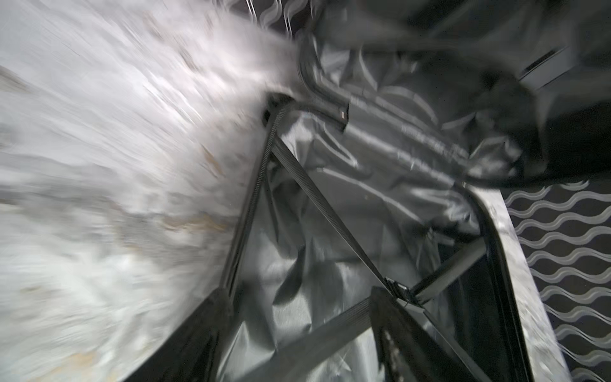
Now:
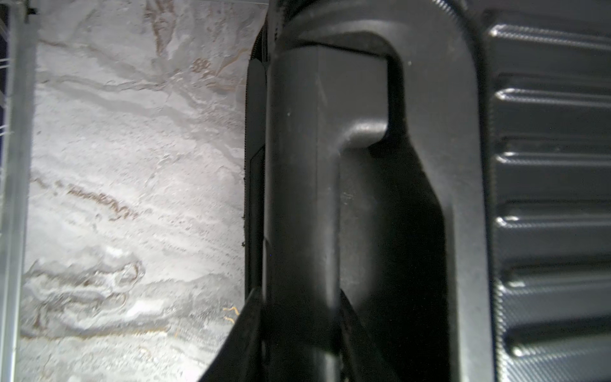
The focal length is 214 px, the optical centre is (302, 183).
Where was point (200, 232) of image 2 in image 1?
[101, 127]
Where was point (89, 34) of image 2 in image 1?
out of view
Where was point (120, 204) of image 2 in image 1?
[18, 79]
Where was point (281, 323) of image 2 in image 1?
moved
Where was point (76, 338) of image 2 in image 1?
out of view
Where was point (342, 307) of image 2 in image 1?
moved
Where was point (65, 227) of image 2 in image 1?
out of view
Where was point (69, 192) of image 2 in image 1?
out of view
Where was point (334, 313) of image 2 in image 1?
moved
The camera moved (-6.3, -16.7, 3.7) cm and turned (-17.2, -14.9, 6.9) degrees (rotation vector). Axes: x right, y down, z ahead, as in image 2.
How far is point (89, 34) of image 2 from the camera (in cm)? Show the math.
Same point in image 1: out of view, so can't triangulate
Depth ≈ 23.9 cm
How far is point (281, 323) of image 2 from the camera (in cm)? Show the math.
Same point in image 1: it moved, so can't triangulate
Depth ≈ 6.9 cm
